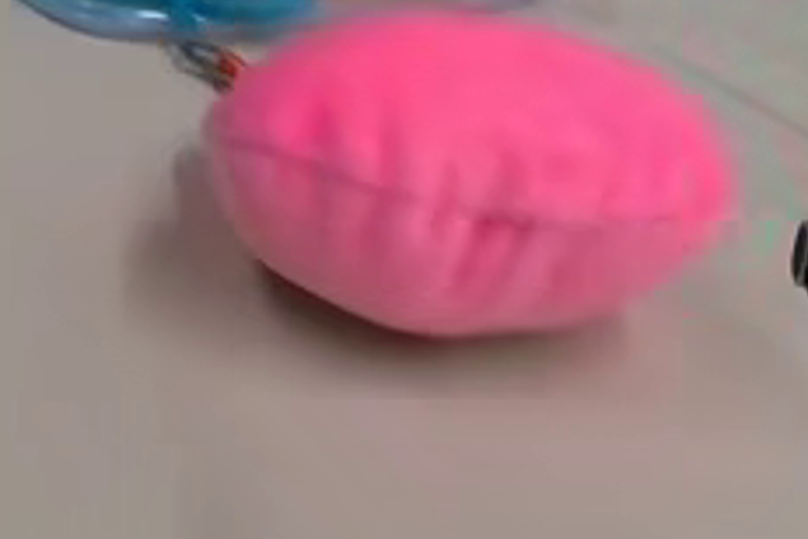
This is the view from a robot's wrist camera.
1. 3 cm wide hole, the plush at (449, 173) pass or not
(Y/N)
N
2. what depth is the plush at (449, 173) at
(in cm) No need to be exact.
~23 cm
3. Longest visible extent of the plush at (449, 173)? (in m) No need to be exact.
~0.09 m
